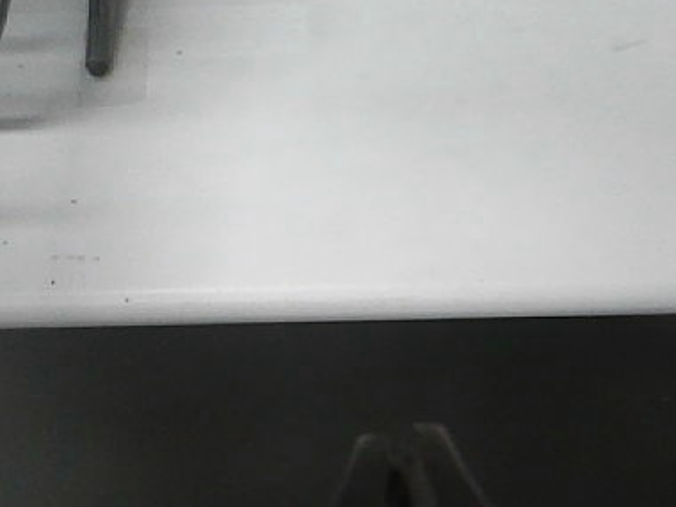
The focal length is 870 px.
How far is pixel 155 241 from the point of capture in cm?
37.9

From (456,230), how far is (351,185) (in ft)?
0.17

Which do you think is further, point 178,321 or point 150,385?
point 150,385

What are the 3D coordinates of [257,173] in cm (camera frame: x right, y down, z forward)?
(-3.5, -3.5, 38.9)

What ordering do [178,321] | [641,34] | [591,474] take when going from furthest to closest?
[591,474] → [641,34] → [178,321]

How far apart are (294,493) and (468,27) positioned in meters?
0.73

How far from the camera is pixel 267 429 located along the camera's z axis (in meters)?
1.05

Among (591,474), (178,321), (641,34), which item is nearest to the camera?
(178,321)

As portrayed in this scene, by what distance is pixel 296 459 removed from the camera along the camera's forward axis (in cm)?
103.4

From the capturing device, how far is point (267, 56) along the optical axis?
413 millimetres

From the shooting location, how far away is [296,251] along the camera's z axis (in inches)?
14.69

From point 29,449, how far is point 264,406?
280 millimetres

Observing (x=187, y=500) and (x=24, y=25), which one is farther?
(x=187, y=500)

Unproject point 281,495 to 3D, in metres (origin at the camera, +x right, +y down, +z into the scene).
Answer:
(-0.065, 0.281, 1.024)

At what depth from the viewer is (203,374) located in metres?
1.02

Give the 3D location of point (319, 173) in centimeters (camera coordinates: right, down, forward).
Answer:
(-0.8, -3.5, 38.7)

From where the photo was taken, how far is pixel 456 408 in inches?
40.70

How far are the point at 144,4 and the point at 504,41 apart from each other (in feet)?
0.56

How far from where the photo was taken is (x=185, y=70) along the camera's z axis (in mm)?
413

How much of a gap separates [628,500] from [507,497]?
137mm

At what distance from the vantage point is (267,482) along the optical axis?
3.376 ft

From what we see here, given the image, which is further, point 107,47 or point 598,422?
point 598,422

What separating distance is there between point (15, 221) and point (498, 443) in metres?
0.75
